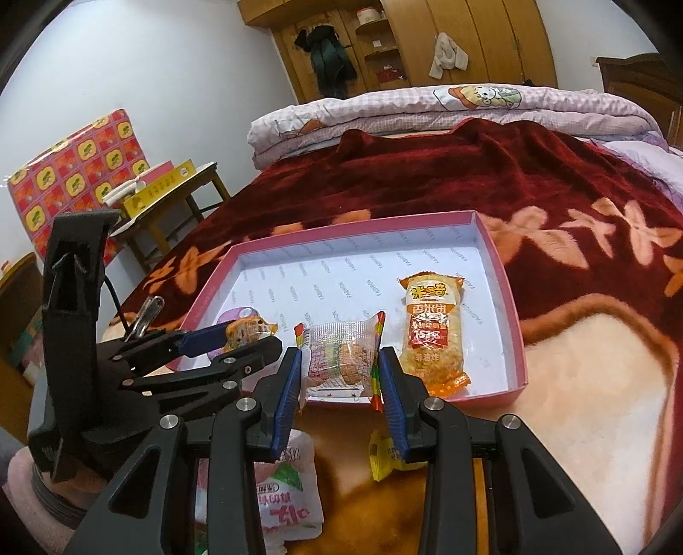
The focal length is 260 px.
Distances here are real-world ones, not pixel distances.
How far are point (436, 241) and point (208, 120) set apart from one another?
2139mm

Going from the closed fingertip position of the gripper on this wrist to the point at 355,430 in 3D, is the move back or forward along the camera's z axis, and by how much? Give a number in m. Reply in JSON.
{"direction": "forward", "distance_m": 0.020}

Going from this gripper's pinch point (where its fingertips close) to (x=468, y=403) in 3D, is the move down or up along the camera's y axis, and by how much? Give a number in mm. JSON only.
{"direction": "down", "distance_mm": 25}

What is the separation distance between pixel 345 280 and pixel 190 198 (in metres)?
1.67

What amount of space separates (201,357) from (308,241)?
16.5cm

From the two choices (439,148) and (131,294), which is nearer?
(131,294)

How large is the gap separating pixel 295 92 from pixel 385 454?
3.69m

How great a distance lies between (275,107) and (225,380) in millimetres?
3095

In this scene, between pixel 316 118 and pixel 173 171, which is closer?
pixel 316 118

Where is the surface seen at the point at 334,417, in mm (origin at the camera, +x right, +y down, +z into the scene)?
(-5, 87, 160)

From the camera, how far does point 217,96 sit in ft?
5.20

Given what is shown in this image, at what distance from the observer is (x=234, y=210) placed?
59.1 cm

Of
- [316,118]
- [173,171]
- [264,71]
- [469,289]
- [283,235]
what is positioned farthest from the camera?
[264,71]

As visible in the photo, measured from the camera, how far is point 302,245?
0.28 metres

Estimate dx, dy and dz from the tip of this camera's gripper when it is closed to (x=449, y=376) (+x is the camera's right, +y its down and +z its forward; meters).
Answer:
(0.064, 0.017, 0.013)

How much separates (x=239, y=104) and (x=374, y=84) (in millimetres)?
1517

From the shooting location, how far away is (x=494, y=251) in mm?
175

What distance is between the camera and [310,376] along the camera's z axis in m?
0.11

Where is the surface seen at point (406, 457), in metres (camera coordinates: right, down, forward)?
(0.018, 0.049, 0.063)

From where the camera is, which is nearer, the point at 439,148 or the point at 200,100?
the point at 439,148

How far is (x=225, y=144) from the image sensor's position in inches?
69.29

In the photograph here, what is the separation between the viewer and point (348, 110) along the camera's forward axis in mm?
800

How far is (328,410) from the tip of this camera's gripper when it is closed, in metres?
0.06

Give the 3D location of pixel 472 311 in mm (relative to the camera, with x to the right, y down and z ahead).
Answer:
(99, 18, 182)

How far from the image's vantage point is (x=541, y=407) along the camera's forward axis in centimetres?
11.6

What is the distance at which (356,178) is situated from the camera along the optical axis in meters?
0.47

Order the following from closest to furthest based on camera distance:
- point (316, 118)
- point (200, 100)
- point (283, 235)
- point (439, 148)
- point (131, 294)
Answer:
point (283, 235), point (131, 294), point (439, 148), point (316, 118), point (200, 100)
